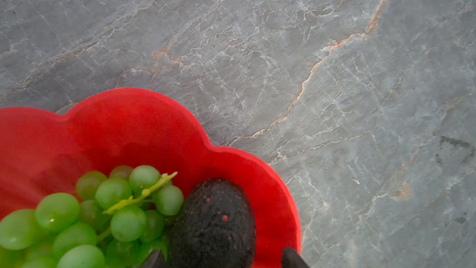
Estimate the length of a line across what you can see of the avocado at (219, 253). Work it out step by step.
Physical size ≈ 4.2 cm
Edges: (169, 248), (253, 258)
Size in the image = √((253 − 169)² + (258 − 248)²) = 85 px
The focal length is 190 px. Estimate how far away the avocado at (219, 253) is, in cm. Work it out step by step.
Distance = focal length × physical size ÷ size in the image = 190 × 4.2 ÷ 85 = 9.4 cm
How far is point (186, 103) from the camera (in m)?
0.170
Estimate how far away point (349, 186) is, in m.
0.177
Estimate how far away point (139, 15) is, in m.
0.175
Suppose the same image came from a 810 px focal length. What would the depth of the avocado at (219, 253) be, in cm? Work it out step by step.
Distance = focal length × physical size ÷ size in the image = 810 × 4.2 ÷ 85 = 40.0 cm
